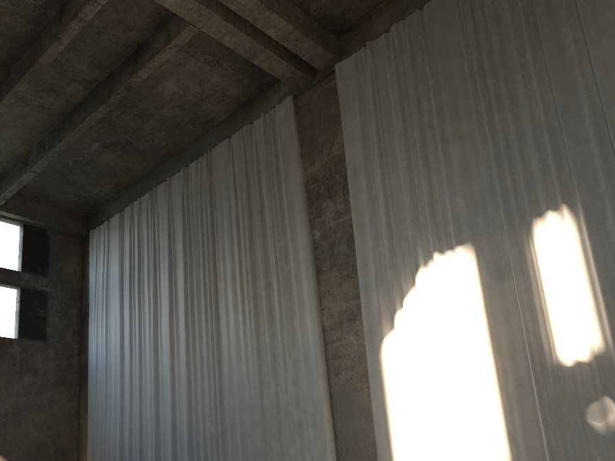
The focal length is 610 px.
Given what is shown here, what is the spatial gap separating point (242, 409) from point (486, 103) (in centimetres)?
666

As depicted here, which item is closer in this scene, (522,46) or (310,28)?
(522,46)

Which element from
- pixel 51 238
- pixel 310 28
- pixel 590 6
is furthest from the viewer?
pixel 51 238

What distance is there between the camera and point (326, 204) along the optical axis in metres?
11.2

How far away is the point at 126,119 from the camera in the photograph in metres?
13.8

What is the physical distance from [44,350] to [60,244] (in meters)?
3.04

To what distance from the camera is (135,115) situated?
45.0ft

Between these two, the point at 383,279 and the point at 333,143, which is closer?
the point at 383,279

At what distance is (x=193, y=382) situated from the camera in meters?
12.2

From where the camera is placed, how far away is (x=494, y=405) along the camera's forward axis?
7.83m

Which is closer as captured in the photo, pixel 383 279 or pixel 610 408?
pixel 610 408

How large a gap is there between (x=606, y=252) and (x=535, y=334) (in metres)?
1.33

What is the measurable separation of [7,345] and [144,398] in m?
4.05

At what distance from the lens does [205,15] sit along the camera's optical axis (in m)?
10.7

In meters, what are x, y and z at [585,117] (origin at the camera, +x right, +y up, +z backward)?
(3.60, 1.44, -8.19)

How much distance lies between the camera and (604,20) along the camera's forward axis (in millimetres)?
8418

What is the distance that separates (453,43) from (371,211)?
2.83 m

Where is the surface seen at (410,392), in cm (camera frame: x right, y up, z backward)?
(152, -238, -877)

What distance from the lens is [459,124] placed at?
9518 millimetres

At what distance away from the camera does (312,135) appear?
1197cm

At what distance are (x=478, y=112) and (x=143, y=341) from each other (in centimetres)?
881

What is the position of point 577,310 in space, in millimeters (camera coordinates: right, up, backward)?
(3367, -988, -7518)

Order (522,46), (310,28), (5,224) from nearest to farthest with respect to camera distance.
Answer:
(522,46) < (310,28) < (5,224)
